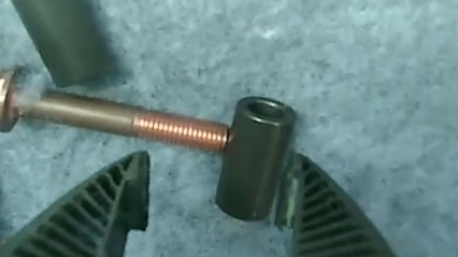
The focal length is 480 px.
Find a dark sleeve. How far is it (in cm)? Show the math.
Pixel: (257, 157)
Edges: (237, 218), (271, 99)
Apparent span = sqrt((271 - 237)**2 + (218 - 99)**2) = 124 px
True span ~ 3.7 cm
Depth = focal length * true span / apparent span = 480 * 3.7 / 124 = 14.3 cm
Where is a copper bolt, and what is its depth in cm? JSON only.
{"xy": [122, 117], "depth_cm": 14.7}
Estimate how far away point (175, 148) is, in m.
0.156
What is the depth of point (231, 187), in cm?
14.4
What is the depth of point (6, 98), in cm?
14.2
